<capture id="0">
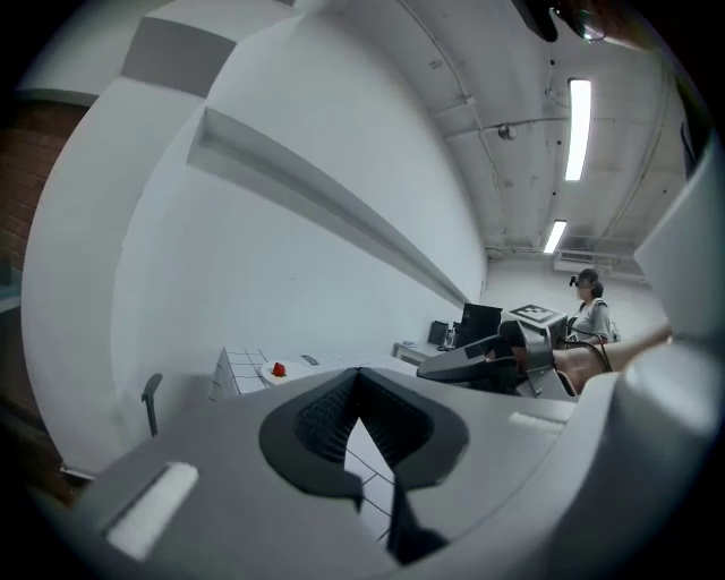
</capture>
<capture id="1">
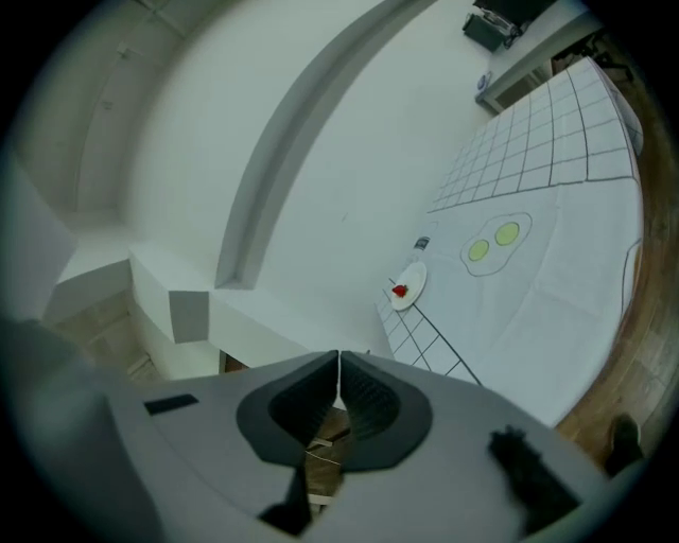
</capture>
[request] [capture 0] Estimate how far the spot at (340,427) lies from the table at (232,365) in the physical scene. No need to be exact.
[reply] 46 centimeters
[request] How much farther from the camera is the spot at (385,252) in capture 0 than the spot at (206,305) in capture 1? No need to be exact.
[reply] 40 centimeters
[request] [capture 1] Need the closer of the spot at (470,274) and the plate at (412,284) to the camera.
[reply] The spot at (470,274)
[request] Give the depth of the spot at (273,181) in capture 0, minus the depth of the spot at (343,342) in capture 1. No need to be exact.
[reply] -24 centimeters
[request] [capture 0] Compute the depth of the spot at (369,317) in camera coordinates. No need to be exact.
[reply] 102 centimeters
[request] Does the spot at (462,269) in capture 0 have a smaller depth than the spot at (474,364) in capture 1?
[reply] No
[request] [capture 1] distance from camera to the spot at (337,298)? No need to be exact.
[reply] 77 centimeters
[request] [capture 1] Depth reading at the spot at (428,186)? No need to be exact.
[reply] 56 centimeters
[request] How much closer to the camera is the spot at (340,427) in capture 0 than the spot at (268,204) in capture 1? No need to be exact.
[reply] 59 centimeters
